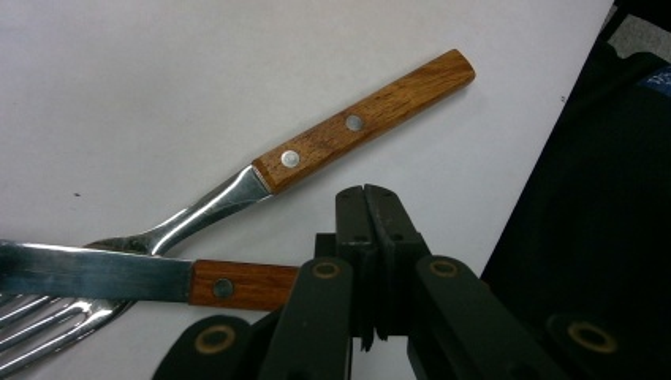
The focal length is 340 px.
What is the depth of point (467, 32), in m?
0.159
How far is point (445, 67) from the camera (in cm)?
13.8
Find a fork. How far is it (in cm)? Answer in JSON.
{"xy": [401, 98], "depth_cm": 13.0}
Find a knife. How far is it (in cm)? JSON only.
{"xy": [59, 271], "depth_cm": 10.0}
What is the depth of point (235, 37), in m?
0.133
